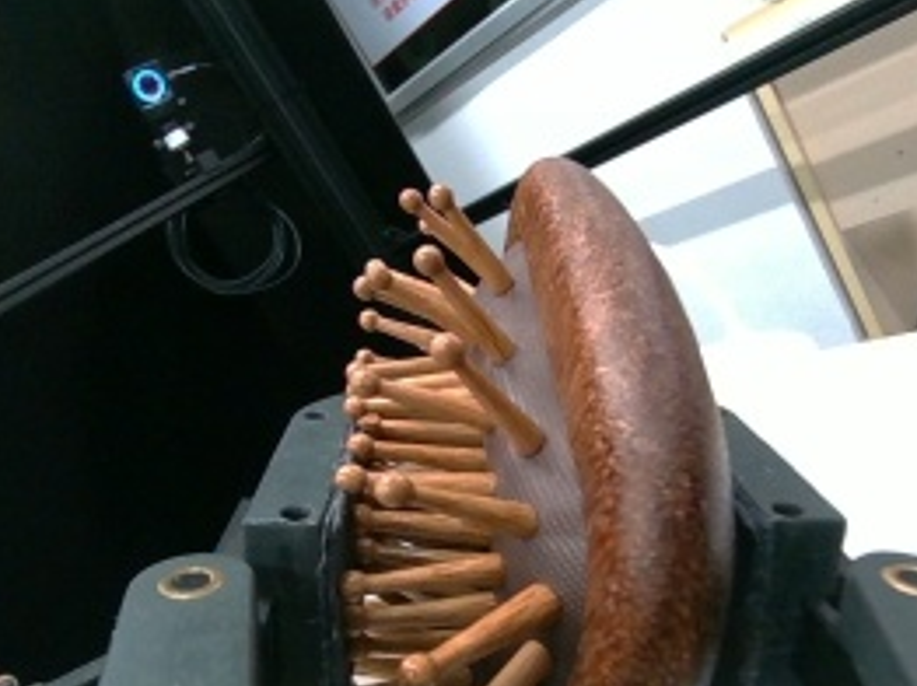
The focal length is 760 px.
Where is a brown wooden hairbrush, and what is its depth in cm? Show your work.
Location: (537, 659)
Endpoints: (340, 484), (728, 508)
Size in the image = sqrt((728 - 340)**2 + (508 - 484)**2) = 389 px
Physical size ~ 4.2 cm
Depth = focal length * physical size / size in the image = 760 * 4.2 / 389 = 8.2 cm
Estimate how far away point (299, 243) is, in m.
1.592
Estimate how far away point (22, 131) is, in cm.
130.1
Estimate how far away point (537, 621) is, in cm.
7.8
